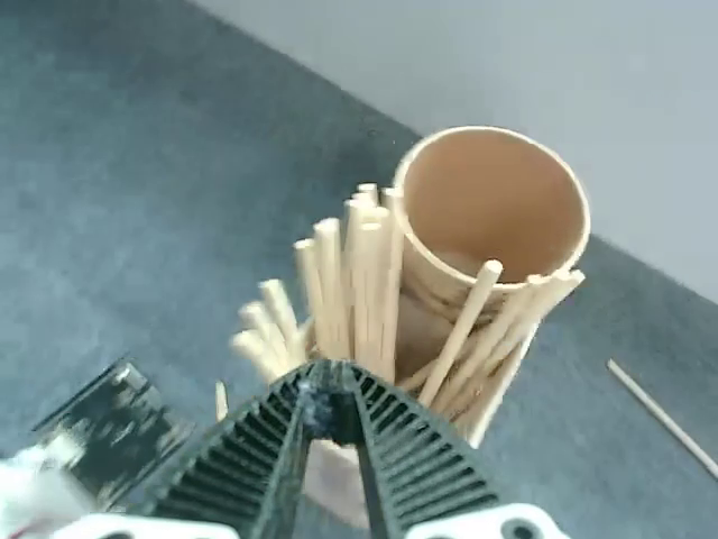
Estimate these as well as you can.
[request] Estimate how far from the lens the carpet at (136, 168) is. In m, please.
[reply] 0.425 m.
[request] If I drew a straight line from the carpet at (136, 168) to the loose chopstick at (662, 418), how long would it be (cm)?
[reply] 44.5 cm.
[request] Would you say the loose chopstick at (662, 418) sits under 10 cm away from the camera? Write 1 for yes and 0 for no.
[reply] 0
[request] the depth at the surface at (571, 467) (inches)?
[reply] 12.8 in.
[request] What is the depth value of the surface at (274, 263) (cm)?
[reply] 38.7 cm.
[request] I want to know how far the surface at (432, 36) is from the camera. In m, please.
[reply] 0.401 m.
